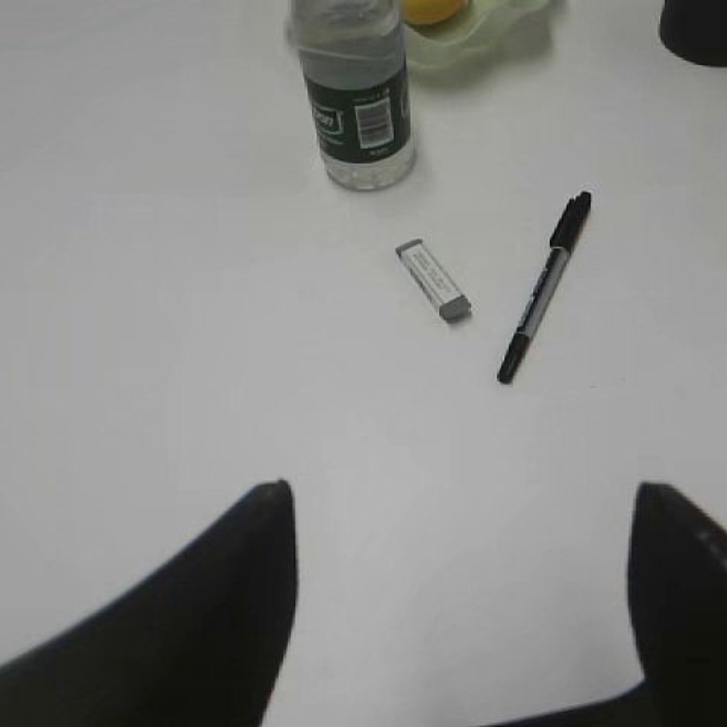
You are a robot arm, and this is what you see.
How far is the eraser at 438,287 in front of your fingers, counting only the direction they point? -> 0.29m.
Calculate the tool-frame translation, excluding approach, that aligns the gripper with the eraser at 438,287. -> Left by 0.01m, down by 0.05m.
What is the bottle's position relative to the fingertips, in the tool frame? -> Left by 0.05m, up by 0.08m, forward by 0.31m.
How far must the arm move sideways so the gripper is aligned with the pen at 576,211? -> Right by 0.07m.
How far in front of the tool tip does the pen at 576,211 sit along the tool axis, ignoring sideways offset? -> 0.34m.
